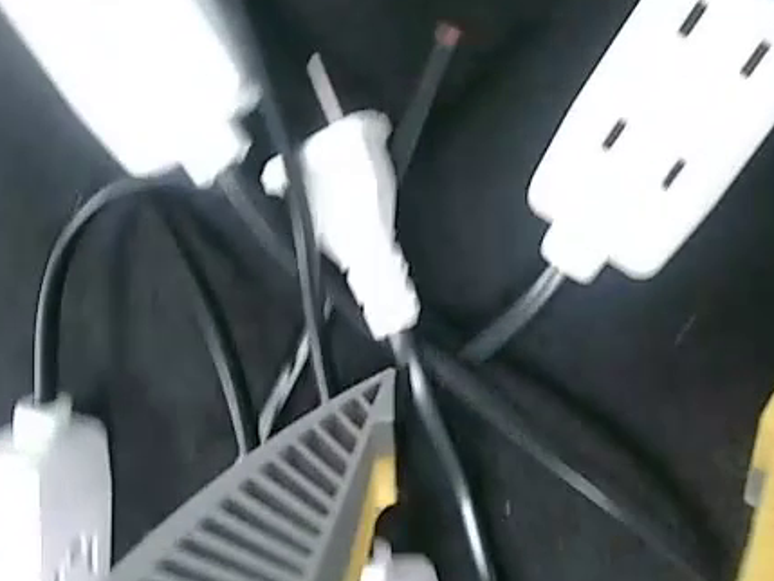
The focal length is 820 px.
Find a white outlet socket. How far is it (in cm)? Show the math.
Location: (673, 112)
Edge pixels: (585, 82), (733, 181)
Apparent size = sqrt((733 - 585)^2 + (181 - 82)^2) = 178 px
Actual size ≈ 3.0 cm
Distance from the camera = focal length * actual size / apparent size = 820 * 3.0 / 178 = 13.8 cm
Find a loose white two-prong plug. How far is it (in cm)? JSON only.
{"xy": [347, 204], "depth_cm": 15.0}
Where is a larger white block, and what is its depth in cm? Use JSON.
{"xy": [112, 15], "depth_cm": 14.5}
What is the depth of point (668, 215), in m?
0.139
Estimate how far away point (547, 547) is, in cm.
17.6
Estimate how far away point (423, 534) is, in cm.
17.9
